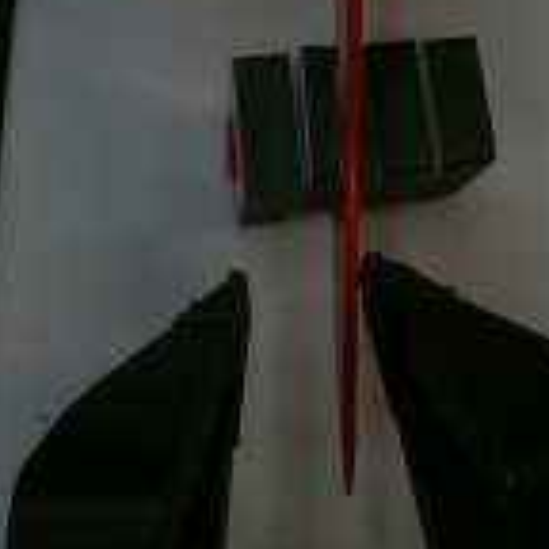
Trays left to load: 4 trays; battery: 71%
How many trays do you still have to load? 4 trays
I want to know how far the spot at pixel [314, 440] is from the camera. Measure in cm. 22.4 centimetres.
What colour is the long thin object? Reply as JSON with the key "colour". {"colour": "red"}
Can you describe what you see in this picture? In dim light, my two dark gripper fingers reach over a pale surface towards a row of dark green blocks, with a long thin red object passing above the blocks.
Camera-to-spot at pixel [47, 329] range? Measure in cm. 21.8 centimetres.
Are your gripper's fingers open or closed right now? My gripper's fingers are open, with a gap between them.
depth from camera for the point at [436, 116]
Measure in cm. 21.2 centimetres.
